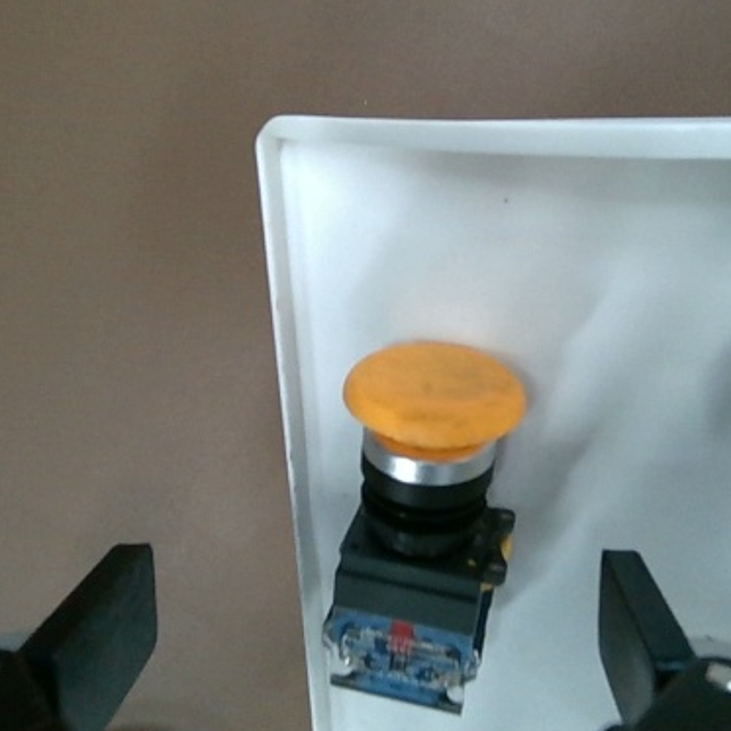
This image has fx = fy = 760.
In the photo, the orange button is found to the right of the gripper.
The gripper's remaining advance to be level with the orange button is 7mm.
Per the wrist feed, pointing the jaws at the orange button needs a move up.
